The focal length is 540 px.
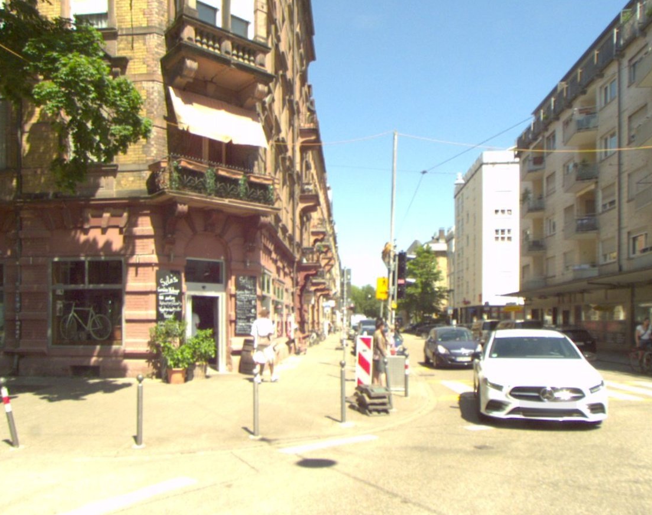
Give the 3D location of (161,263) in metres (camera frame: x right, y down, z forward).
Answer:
(-4.11, 0.18, 13.03)

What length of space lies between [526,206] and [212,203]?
32589mm

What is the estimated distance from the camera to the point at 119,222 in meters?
12.8

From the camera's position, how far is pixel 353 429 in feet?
28.1

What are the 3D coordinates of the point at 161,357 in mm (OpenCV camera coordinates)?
(-3757, 2283, 11716)

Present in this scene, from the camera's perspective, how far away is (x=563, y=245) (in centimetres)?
3360

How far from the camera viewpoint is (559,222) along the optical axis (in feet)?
115

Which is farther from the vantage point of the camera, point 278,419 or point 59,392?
point 59,392

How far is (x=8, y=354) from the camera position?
1240 centimetres

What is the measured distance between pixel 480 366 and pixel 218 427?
190 inches

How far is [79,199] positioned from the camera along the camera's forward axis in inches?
507

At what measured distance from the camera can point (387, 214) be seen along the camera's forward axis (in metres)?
12.8

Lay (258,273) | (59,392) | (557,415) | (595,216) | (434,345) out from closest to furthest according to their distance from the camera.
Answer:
(557,415), (59,392), (258,273), (434,345), (595,216)

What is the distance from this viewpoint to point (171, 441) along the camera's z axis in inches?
290

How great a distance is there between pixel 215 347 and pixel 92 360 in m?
3.11

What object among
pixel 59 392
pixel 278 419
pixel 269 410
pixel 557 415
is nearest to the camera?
pixel 557 415

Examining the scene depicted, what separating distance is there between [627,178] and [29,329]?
26.4m

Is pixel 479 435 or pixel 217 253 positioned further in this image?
pixel 217 253

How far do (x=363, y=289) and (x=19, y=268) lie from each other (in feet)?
29.8

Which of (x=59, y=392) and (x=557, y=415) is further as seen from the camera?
(x=59, y=392)

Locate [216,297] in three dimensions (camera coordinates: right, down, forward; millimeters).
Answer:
(-3039, 1111, 14305)

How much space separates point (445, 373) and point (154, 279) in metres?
10.9

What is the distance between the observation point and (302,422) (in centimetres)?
893
